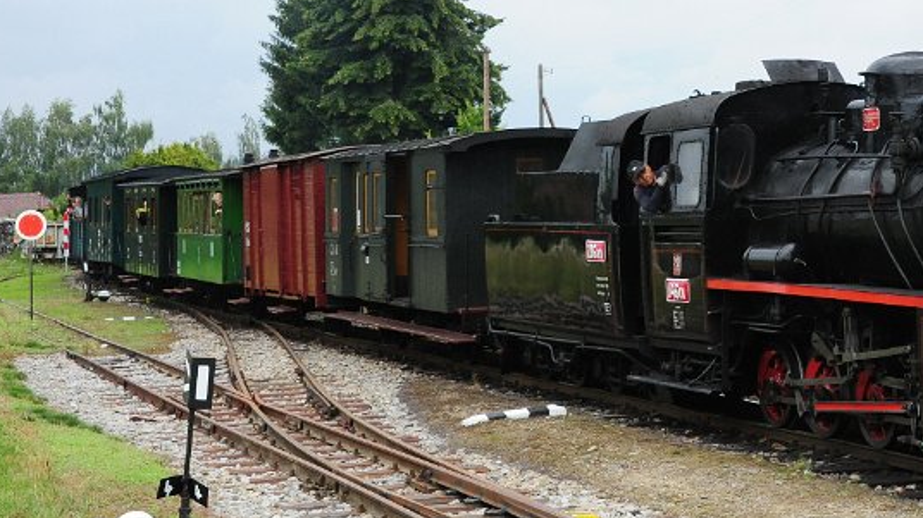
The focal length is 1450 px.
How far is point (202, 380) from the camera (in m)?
8.648
